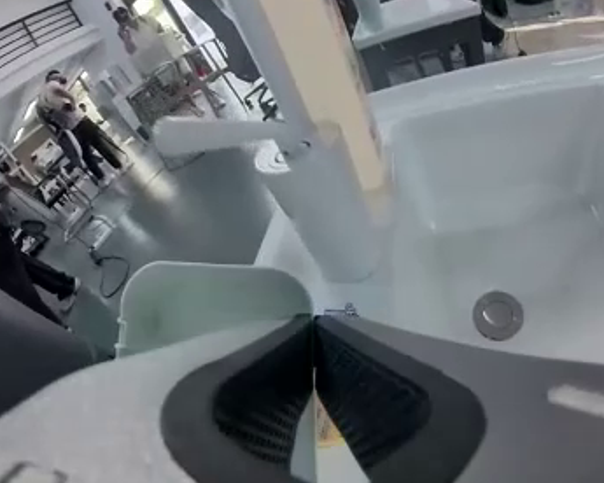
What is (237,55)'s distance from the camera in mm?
1536

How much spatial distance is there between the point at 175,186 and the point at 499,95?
221.6 centimetres

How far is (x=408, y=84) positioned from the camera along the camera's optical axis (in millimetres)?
317

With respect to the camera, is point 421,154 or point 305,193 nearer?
point 305,193

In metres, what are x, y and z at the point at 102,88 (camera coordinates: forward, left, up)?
(3.634, 3.730, 2.646)

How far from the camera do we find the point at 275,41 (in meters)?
0.109

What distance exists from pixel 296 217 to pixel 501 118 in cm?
30.2

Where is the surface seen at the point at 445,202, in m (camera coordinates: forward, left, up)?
(0.351, -0.208, 0.052)

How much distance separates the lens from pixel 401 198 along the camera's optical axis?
11.35 inches

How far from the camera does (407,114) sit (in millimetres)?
302

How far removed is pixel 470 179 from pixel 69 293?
2.483 metres

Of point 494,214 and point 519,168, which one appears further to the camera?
point 494,214

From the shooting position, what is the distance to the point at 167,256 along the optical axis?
58.04 inches

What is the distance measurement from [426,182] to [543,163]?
0.170 metres

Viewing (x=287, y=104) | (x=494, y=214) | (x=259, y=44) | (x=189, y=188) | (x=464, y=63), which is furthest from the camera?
(x=189, y=188)

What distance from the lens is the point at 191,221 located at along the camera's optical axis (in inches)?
62.54

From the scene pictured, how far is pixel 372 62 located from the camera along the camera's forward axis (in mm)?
719

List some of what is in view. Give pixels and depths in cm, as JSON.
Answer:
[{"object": "white arched faucet", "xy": [249, 9], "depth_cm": 9.5}]
